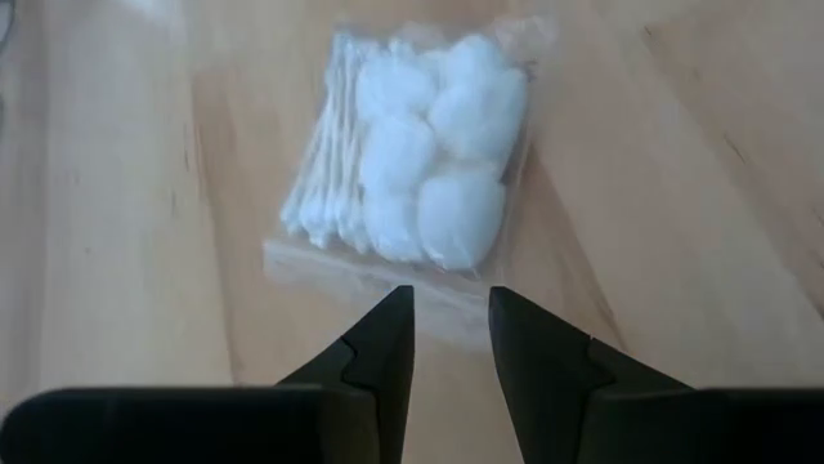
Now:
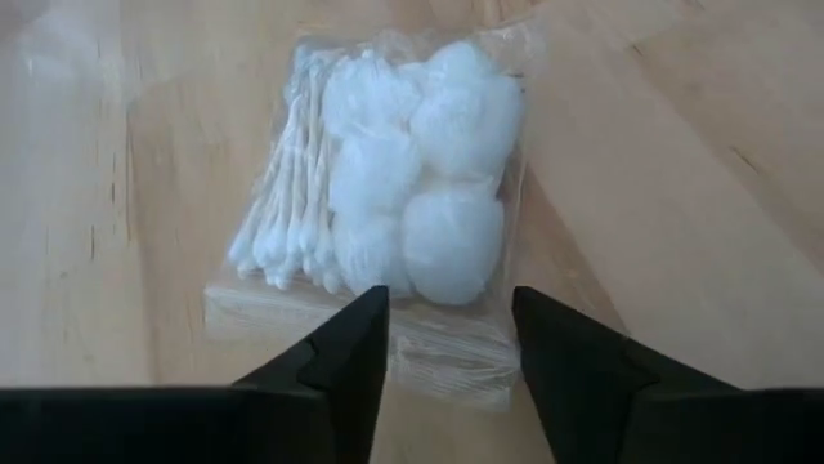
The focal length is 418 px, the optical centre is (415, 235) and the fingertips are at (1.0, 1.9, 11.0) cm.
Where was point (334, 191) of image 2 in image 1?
[363, 170]
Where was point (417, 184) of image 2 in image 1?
[432, 168]
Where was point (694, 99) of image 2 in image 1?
[695, 90]
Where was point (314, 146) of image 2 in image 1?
[348, 129]
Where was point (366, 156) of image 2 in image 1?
[389, 142]
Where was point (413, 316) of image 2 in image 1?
[426, 277]
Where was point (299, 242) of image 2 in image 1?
[335, 212]
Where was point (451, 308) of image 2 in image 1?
[456, 271]
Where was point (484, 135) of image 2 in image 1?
[491, 126]
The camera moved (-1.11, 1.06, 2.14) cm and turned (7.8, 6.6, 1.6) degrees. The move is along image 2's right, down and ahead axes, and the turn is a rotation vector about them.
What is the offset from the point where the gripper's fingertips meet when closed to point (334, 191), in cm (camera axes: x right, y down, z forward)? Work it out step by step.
Match in image 1: (363, 170)
Lens distortion: small
With the camera's turn undone = (363, 170) rotated by (-7.8, -6.6, -1.6) degrees = (313, 229)
Disparity in y = 229 − 191 = 38 px
Pixels from centre = 229 − 235 = -6 px
Depth = (focal length × move down − pixels from centre × move ahead) ÷ disparity = (418 × 1.06 − (-6) × 2.14) ÷ 38 = (443.08 − (-12.84)) ÷ 38 = 455.92 ÷ 38 = 12.0 cm
Right of the camera = (x − centre x) × depth ÷ focal length = (334 − 415) × 12.0 ÷ 418 = -2.3 cm
Down from the camera = (y − centre y) × depth ÷ focal length = (191 − 235) × 12.0 ÷ 418 = -1.3 cm
From the fingertips = (right, down, depth) − fingertips = (-2.3, -1.3, 12.0) − (1.0, 1.9, 11.0) = (-3.3, -3.2, 1.0) cm
Between the fingers? no
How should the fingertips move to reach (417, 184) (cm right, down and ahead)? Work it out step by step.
Match in image 1: (432, 168)
Lens distortion: small
With the camera's turn undone = (432, 168) rotated by (-7.8, -6.6, -1.6) degrees = (383, 226)
Disparity in y = 226 − 184 = 42 px
Pixels from centre = 226 − 235 = -9 px
Depth = (focal length × move down − pixels from centre × move ahead) ÷ disparity = (418 × 1.06 − (-9) × 2.14) ÷ 42 = (443.08 − (-19.26)) ÷ 42 = 462.34 ÷ 42 = 11.0 cm
Right of the camera = (x − centre x) × depth ÷ focal length = (417 − 415) × 11.0 ÷ 418 = 0.1 cm
Down from the camera = (y − centre y) × depth ÷ focal length = (184 − 235) × 11.0 ÷ 418 = -1.3 cm
From the fingertips = (right, down, depth) − fingertips = (0.1, -1.3, 11.0) − (1.0, 1.9, 11.0) = (-0.9, -3.2, 0.0) cm
Between the fingers? no
